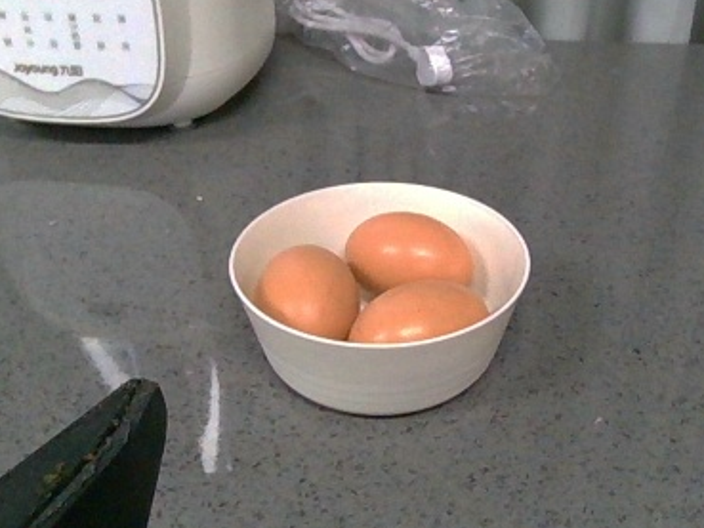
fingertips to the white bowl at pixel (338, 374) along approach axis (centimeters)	13.0
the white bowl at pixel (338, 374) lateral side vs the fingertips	left
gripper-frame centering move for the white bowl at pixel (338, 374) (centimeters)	left 2.9, then down 10.7
